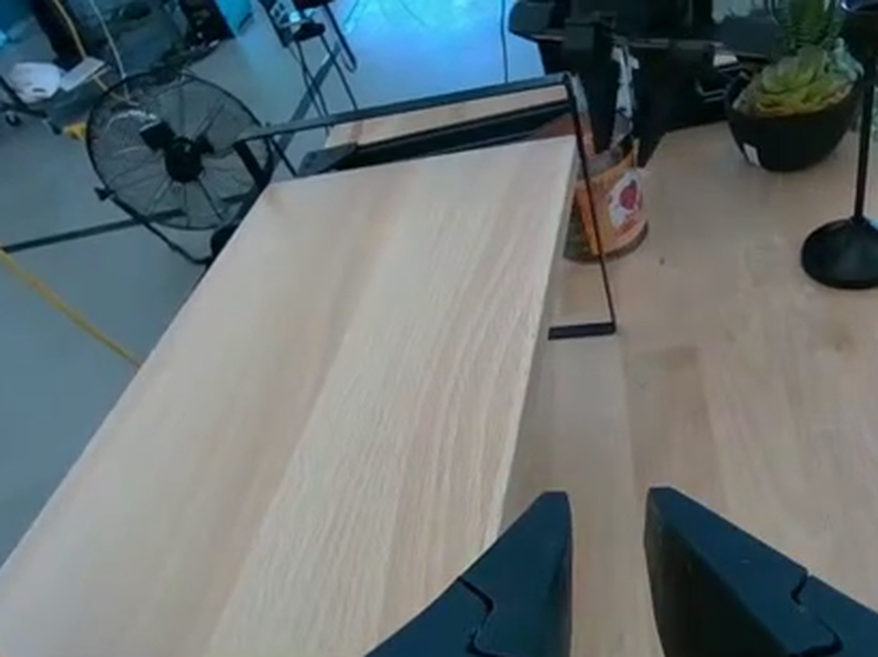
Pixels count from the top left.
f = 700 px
- i need the depth for the black holder located at (857, 249)
No need to be exact.
- 18 inches
- teleop check: sideways distance from claw to the black holder located at (857, 249)? No need to be exact.
- right: 8 inches
